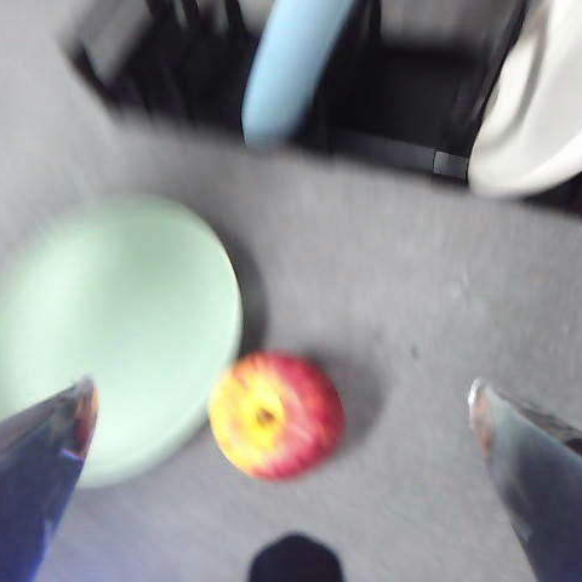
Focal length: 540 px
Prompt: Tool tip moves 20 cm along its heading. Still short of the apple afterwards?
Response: Nope

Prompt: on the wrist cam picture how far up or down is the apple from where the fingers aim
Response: It's 9.1 cm down.

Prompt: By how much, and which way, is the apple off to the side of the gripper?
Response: 0.6 cm left to line up with the apple.

